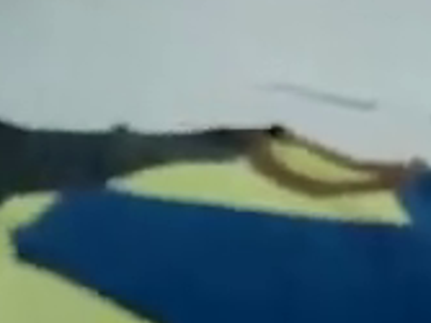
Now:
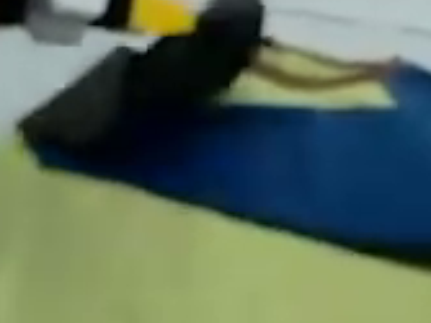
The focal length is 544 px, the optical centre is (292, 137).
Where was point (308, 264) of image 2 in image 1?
out of view
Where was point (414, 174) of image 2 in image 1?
[416, 315]
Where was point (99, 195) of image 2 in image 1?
[73, 305]
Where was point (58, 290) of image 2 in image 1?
out of view
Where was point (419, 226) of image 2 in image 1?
out of view
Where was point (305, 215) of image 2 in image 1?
out of view
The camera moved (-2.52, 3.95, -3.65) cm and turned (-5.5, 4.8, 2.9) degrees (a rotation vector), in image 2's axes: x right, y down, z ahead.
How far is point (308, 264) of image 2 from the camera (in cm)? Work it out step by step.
Match in image 1: out of view, so can't triangulate
Estimated depth: about 25.3 cm
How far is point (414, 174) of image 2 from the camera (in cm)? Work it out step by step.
Match in image 1: (416, 315)
Lens distortion: too large to triangulate
Estimated depth: about 29.9 cm
